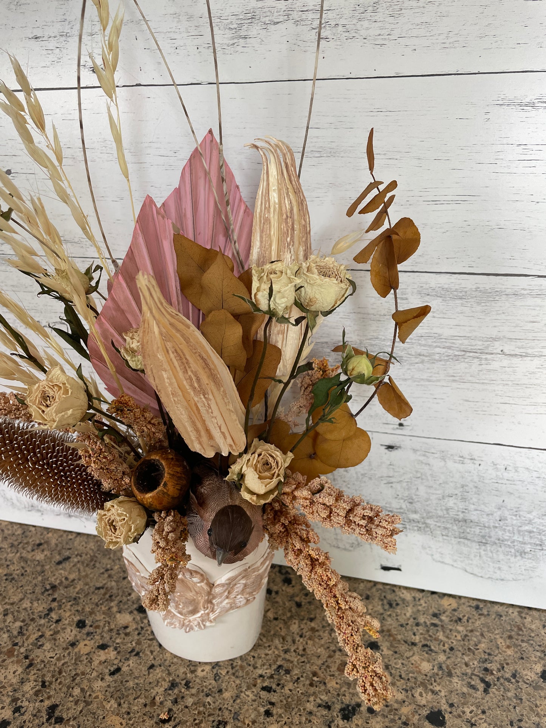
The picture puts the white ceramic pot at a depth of 48.8 cm.
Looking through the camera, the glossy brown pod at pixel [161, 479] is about 43.0 cm away.
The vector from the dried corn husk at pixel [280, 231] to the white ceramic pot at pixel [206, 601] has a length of 29.4 cm.
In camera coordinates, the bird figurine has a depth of 41.7 cm.
